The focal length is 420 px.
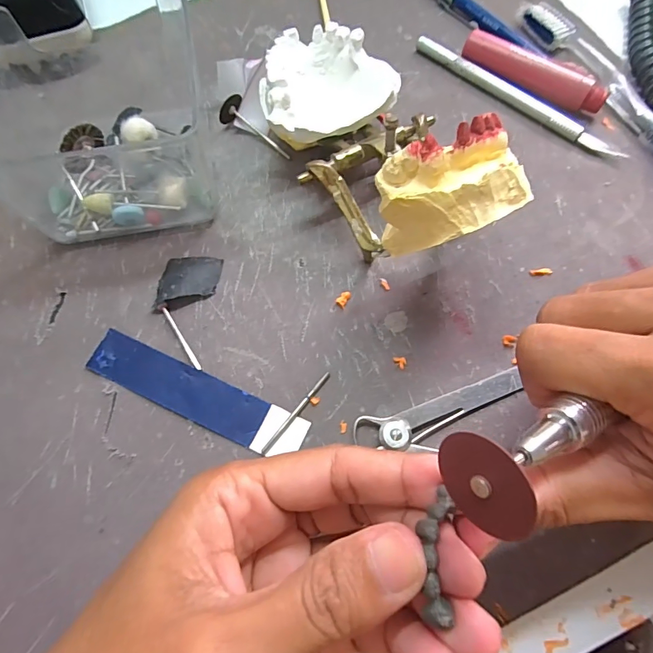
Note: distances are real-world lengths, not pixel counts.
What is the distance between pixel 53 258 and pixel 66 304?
1.12 inches

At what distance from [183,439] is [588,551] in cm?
17.0

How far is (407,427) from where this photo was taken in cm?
17.9

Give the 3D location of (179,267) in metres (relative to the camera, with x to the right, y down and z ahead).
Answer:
(-0.073, -0.029, 0.210)

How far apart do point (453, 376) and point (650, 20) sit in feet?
0.903

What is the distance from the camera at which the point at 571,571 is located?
16.4 cm

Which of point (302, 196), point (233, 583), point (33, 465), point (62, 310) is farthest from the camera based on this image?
point (302, 196)

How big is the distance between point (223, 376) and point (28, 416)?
8.5 centimetres

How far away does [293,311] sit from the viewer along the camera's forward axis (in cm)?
20.4

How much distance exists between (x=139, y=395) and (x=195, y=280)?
0.194ft

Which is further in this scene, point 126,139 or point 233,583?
point 126,139

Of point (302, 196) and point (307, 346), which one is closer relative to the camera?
point (307, 346)

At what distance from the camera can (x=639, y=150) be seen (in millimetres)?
242

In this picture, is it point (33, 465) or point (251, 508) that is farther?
point (33, 465)

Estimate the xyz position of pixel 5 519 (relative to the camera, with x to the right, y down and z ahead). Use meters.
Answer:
(-0.128, 0.077, 0.169)

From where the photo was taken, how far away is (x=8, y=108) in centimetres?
19.8

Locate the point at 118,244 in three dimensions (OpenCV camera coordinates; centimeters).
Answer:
(-10.7, -4.2, 21.8)

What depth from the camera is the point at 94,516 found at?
0.170 meters

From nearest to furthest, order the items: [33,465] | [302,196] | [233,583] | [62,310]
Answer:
[233,583] → [33,465] → [62,310] → [302,196]

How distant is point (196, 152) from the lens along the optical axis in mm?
237

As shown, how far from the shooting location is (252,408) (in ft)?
0.607

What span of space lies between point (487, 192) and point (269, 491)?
0.118 meters

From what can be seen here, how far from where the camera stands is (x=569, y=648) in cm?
15.7
